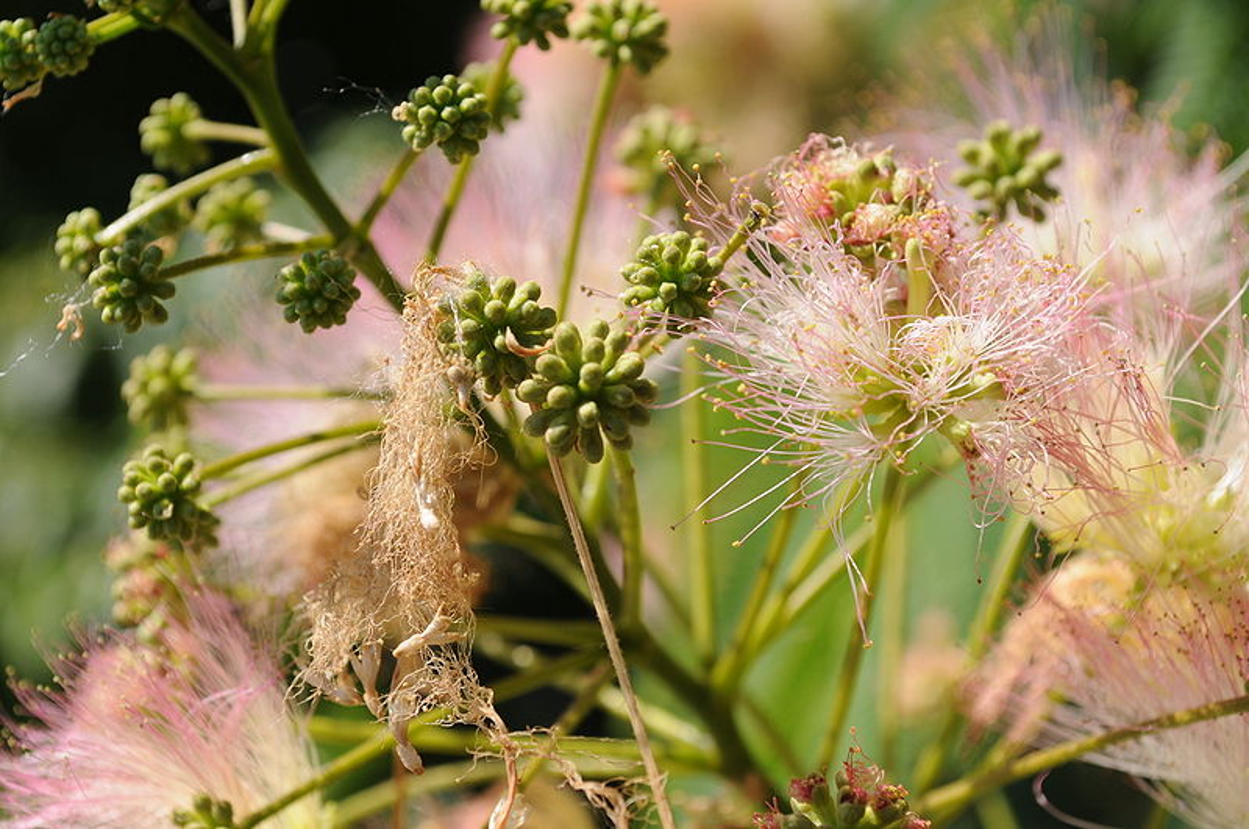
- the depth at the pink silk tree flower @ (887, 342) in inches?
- 7.5 in
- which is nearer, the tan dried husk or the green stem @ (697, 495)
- the tan dried husk
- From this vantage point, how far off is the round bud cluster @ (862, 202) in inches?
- 7.8 in
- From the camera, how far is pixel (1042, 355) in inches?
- 7.3 in
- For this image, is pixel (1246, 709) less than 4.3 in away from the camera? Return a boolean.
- false
